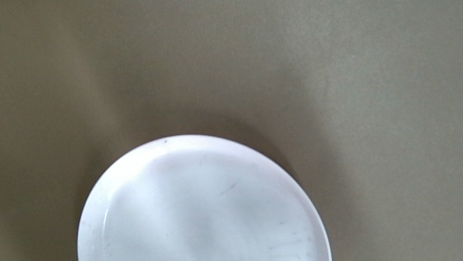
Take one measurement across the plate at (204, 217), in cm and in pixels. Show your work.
True size ≈ 18.0 cm
Edge pixels: (80, 217), (330, 250)
Apparent size = √((330 − 80)² + (250 − 217)²) = 252 px
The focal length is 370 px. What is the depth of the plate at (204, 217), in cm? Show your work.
Depth = focal length × true size ÷ apparent size = 370 × 18.0 ÷ 252 = 26.4 cm
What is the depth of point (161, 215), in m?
0.280
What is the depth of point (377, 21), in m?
0.228
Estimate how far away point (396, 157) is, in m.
0.241
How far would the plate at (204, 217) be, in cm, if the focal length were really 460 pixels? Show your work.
Depth = focal length × true size ÷ apparent size = 460 × 18.0 ÷ 252 = 32.9 cm
